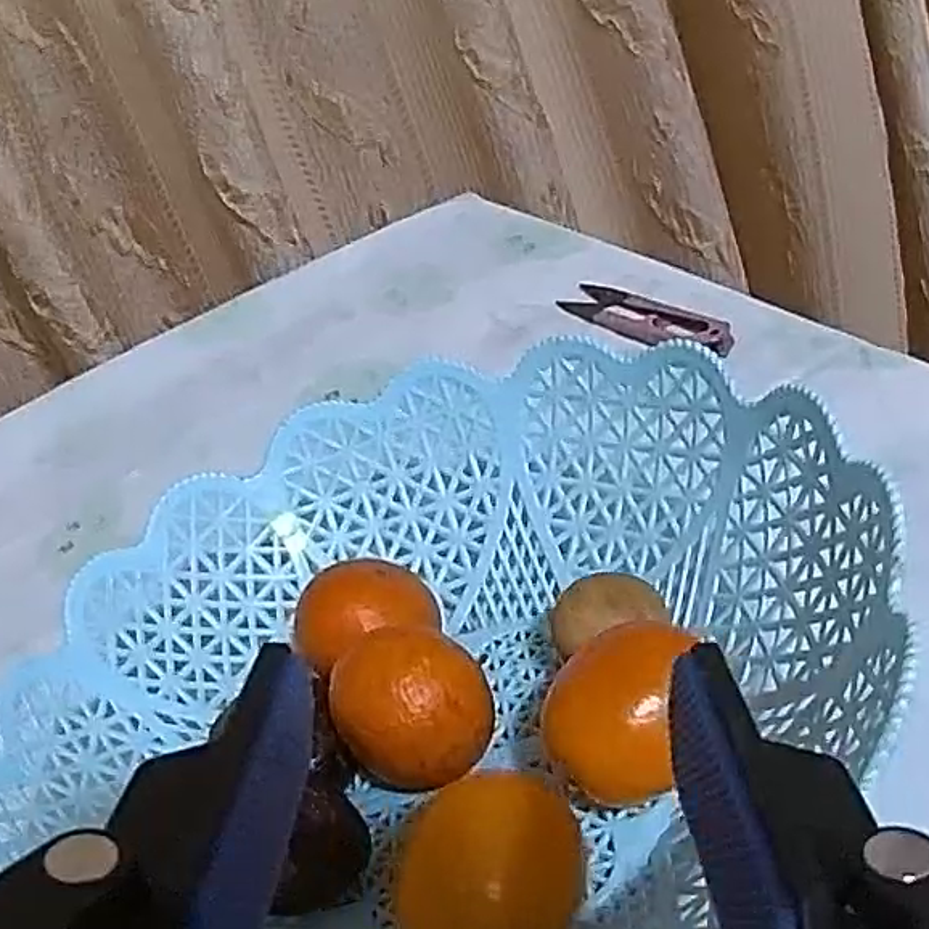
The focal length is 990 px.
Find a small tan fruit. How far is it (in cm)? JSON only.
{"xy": [605, 611], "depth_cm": 22.6}
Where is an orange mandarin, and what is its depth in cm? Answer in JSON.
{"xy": [487, 873], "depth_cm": 16.4}
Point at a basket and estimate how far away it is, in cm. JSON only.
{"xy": [701, 463], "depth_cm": 24.5}
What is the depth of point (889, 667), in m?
0.149
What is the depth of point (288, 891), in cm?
19.1
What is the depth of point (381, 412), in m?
0.289
